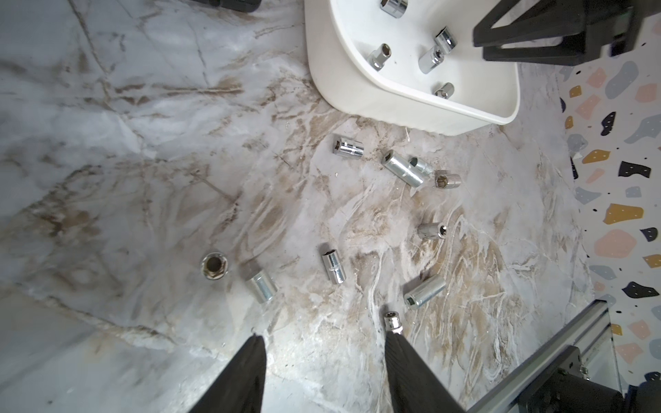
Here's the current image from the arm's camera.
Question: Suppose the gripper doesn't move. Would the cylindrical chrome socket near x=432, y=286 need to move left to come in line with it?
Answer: yes

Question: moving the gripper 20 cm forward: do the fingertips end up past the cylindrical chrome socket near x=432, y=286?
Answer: yes

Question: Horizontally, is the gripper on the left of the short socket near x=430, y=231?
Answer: yes

